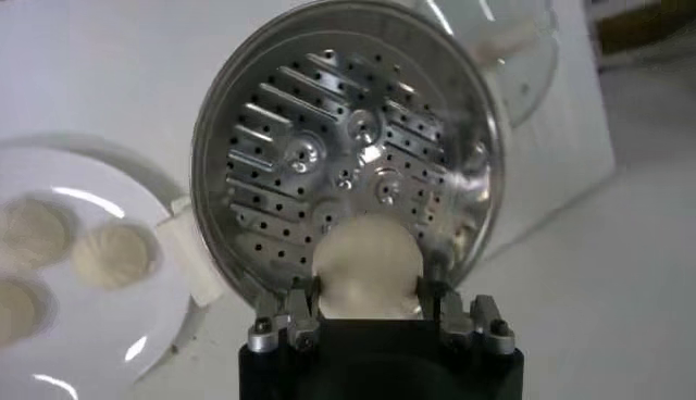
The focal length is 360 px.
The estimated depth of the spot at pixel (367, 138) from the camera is 37.5 centimeters.
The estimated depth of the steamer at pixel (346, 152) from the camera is 37.3 centimeters.
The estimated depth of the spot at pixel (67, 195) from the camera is 41.3 centimeters.
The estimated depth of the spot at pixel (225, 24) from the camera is 45.1 centimeters.
